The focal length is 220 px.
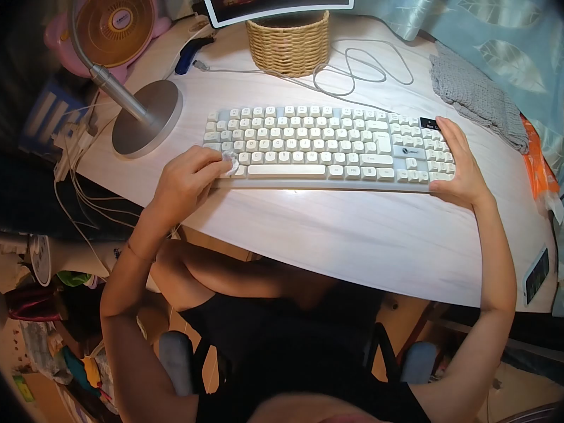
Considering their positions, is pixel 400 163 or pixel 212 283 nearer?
pixel 400 163

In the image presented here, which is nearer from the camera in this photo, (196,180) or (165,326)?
(196,180)

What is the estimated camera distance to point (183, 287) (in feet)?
1.499

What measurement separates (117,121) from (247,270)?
1.497 ft

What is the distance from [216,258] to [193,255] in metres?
0.055

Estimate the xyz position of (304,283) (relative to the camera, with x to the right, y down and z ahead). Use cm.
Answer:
(5.4, 17.7, 51.2)

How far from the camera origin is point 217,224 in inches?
11.84

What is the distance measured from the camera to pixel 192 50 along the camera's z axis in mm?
363

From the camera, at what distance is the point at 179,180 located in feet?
0.748

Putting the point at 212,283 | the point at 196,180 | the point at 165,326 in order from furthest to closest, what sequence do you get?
the point at 165,326 → the point at 212,283 → the point at 196,180

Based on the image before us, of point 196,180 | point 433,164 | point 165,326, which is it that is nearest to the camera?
point 196,180

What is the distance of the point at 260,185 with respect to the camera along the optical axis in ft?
0.965

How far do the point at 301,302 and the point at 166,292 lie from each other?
0.340 metres

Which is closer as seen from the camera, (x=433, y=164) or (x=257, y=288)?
(x=433, y=164)

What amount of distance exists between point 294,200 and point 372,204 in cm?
10.8

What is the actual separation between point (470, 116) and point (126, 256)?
675mm

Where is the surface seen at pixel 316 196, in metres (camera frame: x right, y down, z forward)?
(0.047, -0.021, 0.292)

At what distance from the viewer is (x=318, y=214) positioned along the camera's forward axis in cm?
28.6

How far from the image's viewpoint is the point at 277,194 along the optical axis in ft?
0.980

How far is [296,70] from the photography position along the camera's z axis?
319mm

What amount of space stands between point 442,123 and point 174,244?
0.580 m

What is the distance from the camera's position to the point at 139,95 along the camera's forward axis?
0.350 metres

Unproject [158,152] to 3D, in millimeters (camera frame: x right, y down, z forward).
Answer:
(-219, -103, 329)
